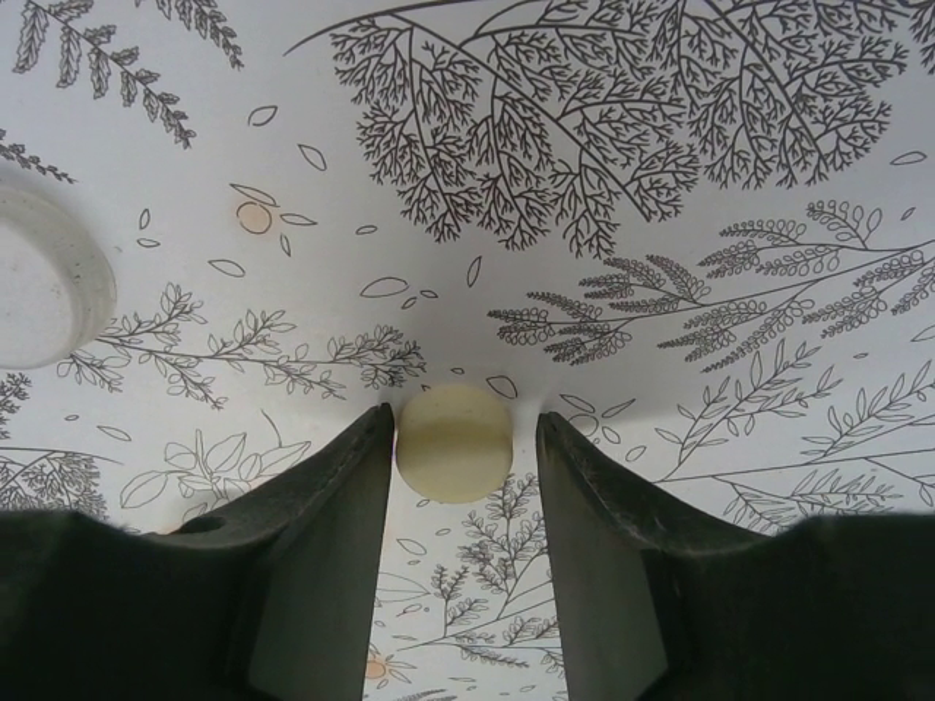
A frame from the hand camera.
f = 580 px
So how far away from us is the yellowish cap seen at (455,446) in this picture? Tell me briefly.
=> It's 0.140 metres away.
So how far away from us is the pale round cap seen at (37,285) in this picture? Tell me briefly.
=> It's 0.121 metres away.
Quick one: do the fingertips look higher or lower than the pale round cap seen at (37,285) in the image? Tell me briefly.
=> The fingertips are lower in the image.
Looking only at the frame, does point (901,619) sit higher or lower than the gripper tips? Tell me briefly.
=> Point (901,619) is lower in the frame.
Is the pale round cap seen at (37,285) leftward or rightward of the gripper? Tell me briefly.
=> That's left.
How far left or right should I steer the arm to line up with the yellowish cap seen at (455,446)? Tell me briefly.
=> Roughly 0.002 metres to the left.
